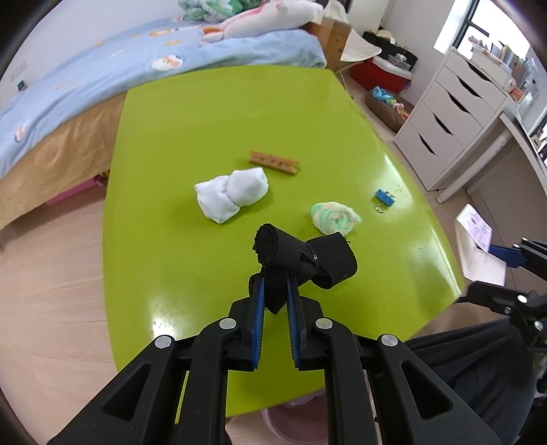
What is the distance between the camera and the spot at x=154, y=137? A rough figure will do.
10 in
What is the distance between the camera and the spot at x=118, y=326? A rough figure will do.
6 in
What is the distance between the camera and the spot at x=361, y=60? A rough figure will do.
32 in
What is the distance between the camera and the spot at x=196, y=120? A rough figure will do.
11 in
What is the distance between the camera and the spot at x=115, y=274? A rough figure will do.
7 in
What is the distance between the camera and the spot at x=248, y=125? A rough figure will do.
11 in
